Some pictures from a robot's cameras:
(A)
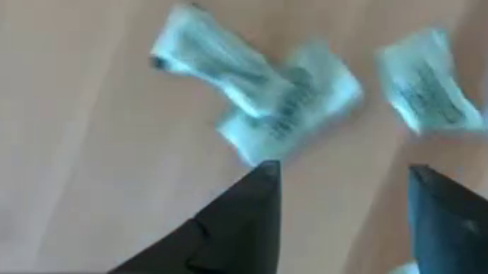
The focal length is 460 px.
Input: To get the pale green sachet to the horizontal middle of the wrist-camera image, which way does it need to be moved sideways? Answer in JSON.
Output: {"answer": "left"}
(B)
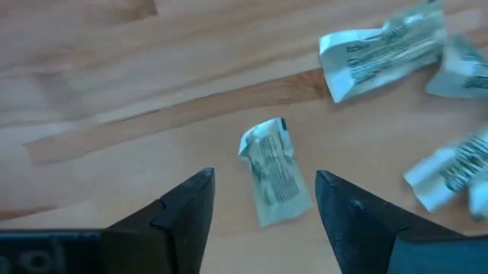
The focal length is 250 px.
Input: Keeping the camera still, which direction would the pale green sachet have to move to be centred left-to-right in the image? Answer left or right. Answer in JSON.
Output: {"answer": "left"}
